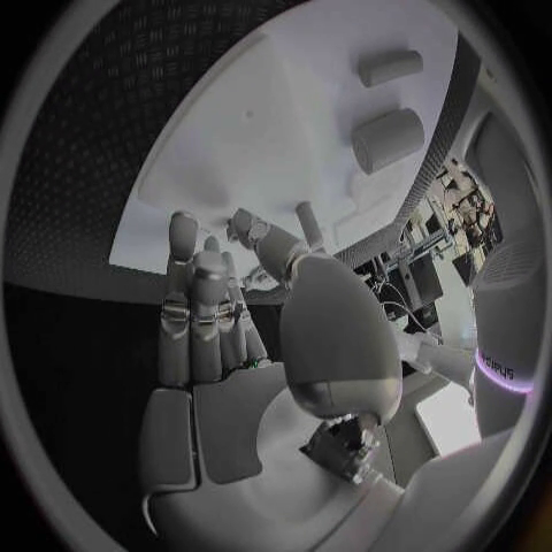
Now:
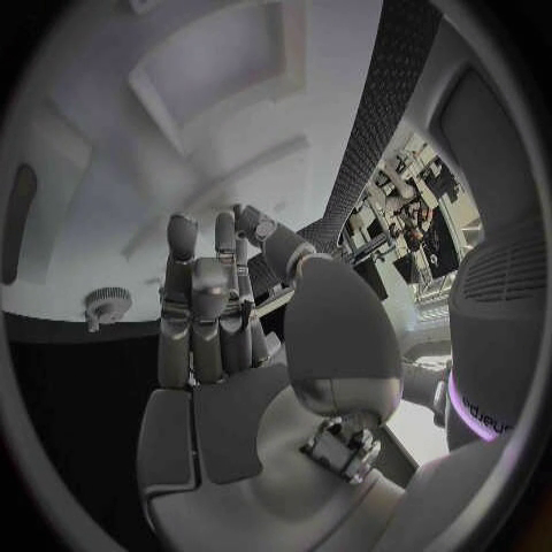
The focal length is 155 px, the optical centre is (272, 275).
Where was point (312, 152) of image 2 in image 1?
[399, 178]
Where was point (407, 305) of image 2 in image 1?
[464, 308]
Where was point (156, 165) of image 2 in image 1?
[335, 183]
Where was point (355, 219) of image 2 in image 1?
[415, 213]
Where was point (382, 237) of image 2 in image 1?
[440, 233]
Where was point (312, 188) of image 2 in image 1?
[394, 197]
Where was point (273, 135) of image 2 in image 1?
[385, 173]
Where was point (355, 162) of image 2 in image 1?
[421, 177]
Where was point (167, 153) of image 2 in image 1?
[342, 179]
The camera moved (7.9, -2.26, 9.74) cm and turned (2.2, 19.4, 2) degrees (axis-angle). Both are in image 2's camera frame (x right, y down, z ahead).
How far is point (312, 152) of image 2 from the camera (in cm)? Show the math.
Match in image 1: (399, 178)
Lens distortion: too large to triangulate
Estimated depth: about 11.7 cm
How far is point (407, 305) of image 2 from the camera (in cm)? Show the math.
Match in image 1: (464, 308)
Lens distortion: too large to triangulate
Estimated depth: about 274.9 cm
